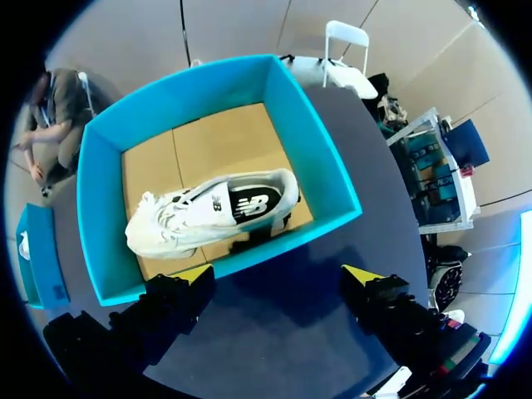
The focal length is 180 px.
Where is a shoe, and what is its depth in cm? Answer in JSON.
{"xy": [172, 224], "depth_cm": 19.9}
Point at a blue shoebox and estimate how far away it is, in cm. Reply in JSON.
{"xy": [187, 96], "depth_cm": 24.1}
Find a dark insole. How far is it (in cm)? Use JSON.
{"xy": [255, 201], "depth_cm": 26.5}
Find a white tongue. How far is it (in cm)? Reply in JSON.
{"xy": [209, 209], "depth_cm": 19.5}
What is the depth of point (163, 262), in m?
0.26
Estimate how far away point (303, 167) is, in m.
0.29
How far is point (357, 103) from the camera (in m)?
0.43
